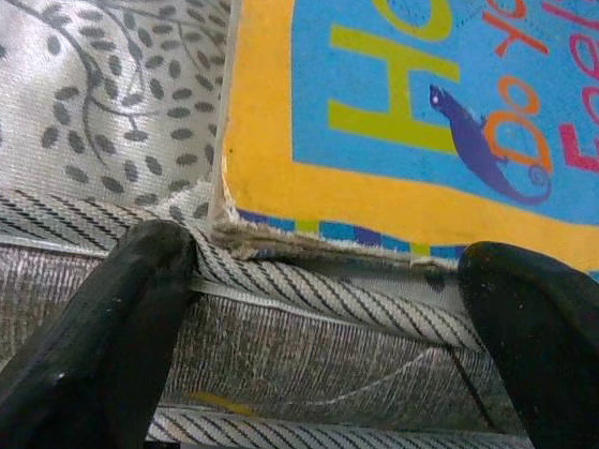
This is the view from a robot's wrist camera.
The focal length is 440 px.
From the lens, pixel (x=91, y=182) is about 100 millimeters away.
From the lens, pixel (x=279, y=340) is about 97 millimeters away.
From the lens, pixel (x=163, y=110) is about 110 millimeters away.
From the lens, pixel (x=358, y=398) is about 106 millimeters away.
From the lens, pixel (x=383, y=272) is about 105 millimeters away.
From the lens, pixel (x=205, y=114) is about 113 millimeters away.
